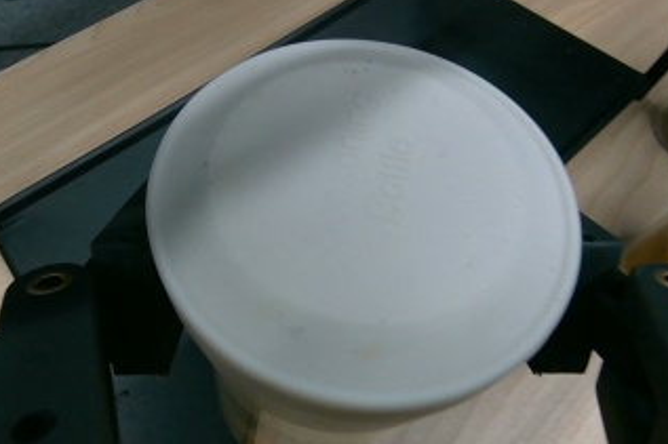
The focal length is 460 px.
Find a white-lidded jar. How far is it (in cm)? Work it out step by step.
Location: (363, 224)
Endpoints: (275, 50), (452, 404)
Span in the image = sqrt((452 - 275)^2 + (404 - 50)^2) = 396 px
Real span: about 6.9 cm
Depth = focal length * real span / span in the image = 460 * 6.9 / 396 = 8.0 cm
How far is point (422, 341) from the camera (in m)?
0.065
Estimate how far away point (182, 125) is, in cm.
8.2
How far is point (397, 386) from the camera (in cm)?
6.1
